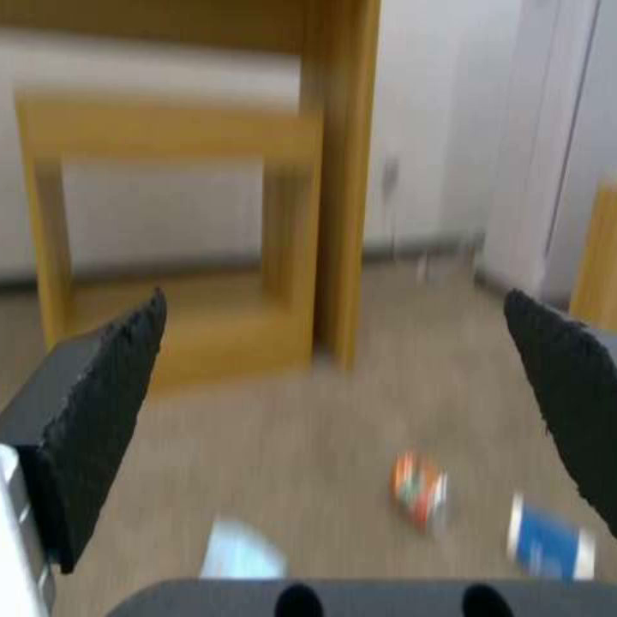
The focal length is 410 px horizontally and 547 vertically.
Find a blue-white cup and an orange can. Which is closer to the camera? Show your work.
Blue-white cup: at (548, 540), depth: about 61.9 cm
Orange can: at (419, 490), depth: about 69.0 cm
Depths: 61.9 < 69.0
Closer to the camera: blue-white cup
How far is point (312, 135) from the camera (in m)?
0.908
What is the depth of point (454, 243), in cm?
193.2
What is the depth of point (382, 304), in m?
1.415
